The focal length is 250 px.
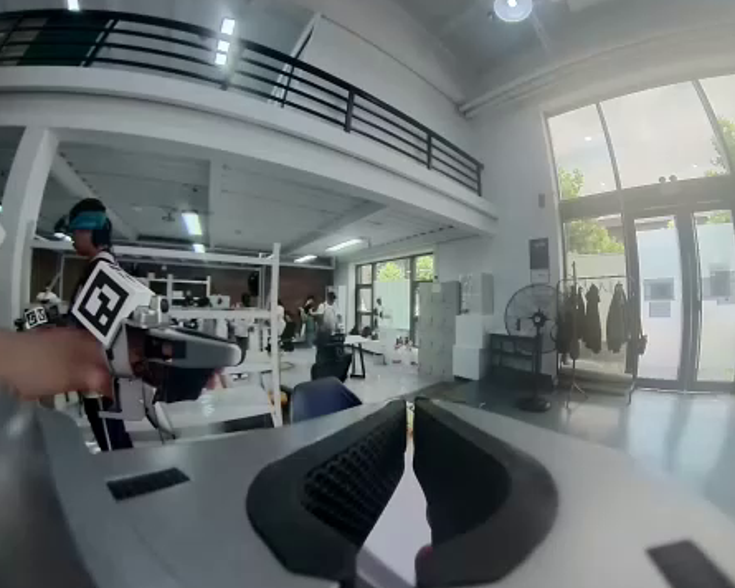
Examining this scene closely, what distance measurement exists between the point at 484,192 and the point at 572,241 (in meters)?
1.82

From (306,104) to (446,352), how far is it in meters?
4.21

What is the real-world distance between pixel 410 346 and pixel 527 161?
4481 mm

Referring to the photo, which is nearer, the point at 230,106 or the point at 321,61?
the point at 230,106

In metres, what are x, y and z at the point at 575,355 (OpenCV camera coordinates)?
(2.543, 0.830, 2.405)

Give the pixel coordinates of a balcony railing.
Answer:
(208,50)

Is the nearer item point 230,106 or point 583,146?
point 230,106

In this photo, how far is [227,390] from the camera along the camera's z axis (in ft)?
7.69

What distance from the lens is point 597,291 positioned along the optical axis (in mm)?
2402

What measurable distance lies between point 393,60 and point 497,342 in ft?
16.07

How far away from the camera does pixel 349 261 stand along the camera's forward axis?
6.46 metres

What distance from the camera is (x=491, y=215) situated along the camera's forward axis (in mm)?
3722

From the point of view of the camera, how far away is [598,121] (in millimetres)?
2402

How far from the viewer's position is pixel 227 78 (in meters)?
1.93

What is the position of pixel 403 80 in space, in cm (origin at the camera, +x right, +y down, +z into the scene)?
(45.1, -337.4, 310.8)

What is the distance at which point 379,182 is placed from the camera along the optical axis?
8.335 ft

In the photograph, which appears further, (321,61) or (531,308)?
(531,308)

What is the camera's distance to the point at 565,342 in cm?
267.5
